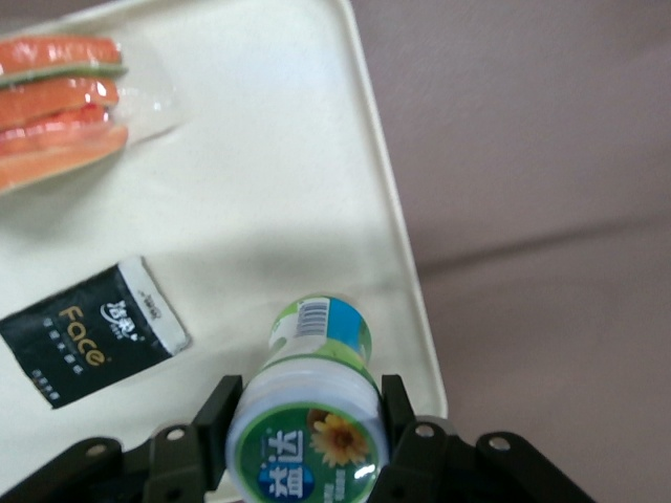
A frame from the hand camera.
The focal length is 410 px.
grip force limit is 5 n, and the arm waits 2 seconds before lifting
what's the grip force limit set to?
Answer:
5 n
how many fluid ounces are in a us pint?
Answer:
there are 16 fluid ounces in a us pint.
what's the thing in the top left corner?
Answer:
it's some orange stick-shaped food with a bit of green, wrapped in clear plastic.
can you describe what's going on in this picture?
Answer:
a black two-finger gripper is at a small bottle with a green lid, near the edge of an off-white tray. a dark packet and a clear wrapped pack of orange sticks are also on the tray. the surface around it is a plain greyish brown.
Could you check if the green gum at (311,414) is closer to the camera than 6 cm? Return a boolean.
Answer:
false
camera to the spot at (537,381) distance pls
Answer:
around 23 cm
